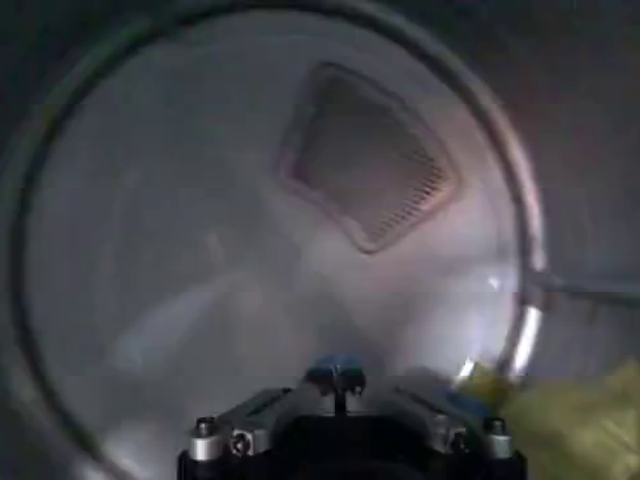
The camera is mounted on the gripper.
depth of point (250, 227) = 21 centimeters
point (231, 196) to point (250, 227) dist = 2 centimeters
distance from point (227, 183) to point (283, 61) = 6 centimeters
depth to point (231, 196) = 21 centimeters
